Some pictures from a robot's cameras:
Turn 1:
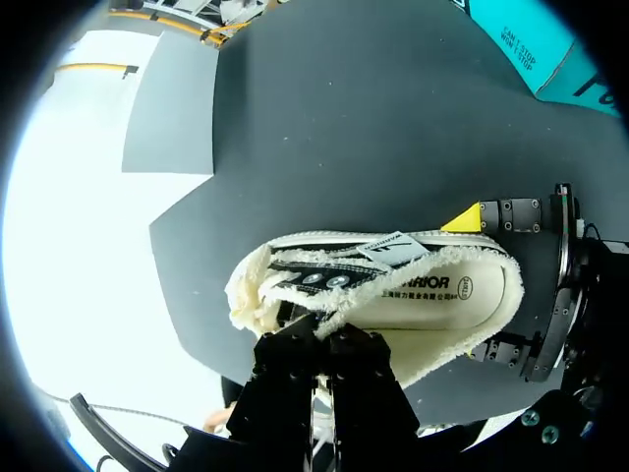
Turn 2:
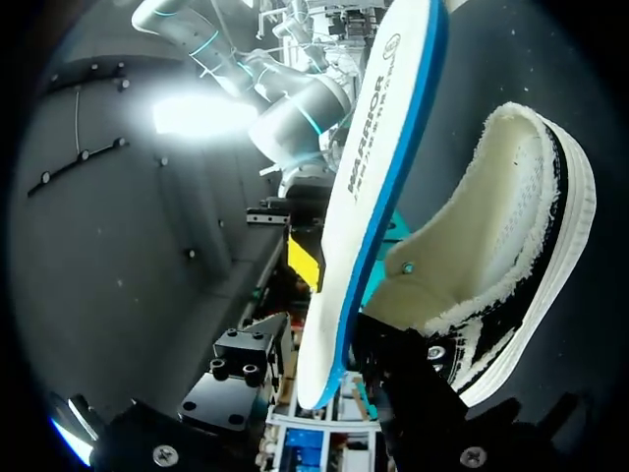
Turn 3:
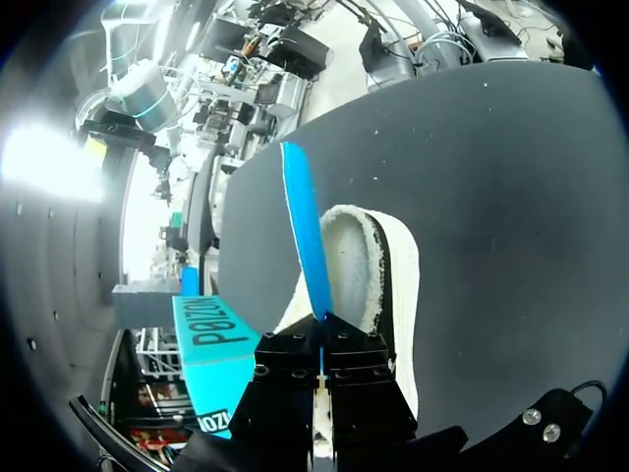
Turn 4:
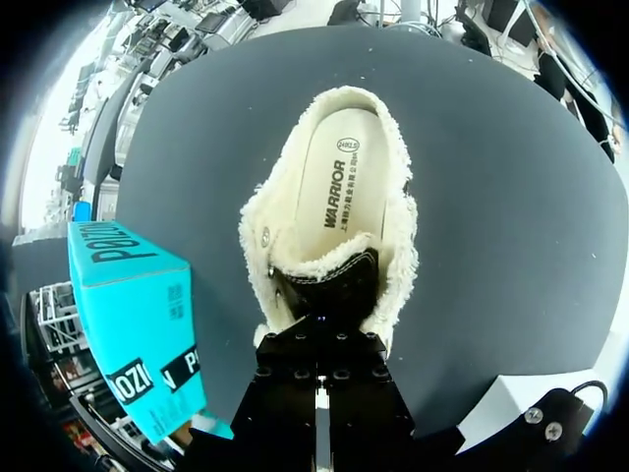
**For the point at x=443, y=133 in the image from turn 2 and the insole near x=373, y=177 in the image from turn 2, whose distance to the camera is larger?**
The point at x=443, y=133 in the image from turn 2.

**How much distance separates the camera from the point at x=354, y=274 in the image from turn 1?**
10.1 cm.

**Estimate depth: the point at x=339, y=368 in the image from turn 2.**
7.2 cm.

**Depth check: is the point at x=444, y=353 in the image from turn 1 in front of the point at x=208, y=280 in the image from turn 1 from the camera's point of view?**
Yep.

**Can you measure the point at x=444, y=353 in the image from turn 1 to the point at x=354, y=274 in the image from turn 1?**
8.6 cm.

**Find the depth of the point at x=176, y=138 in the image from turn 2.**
200.6 cm.

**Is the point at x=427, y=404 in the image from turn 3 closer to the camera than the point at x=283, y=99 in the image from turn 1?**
Yep.

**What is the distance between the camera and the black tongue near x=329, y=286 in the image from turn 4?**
10.3 cm.

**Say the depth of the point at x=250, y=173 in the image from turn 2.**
401.9 cm.

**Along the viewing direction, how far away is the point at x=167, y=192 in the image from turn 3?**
120.6 cm.

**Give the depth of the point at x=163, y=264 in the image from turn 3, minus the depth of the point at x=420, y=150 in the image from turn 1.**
402.3 cm.

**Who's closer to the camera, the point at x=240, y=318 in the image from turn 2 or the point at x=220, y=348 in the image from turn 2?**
The point at x=220, y=348 in the image from turn 2.

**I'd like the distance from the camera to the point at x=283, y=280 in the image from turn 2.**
415.9 cm.

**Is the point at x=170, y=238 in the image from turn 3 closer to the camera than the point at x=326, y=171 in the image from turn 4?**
Nope.

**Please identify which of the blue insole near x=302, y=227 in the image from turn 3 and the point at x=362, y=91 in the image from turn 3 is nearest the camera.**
The blue insole near x=302, y=227 in the image from turn 3.

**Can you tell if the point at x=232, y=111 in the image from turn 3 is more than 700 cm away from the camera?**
Nope.

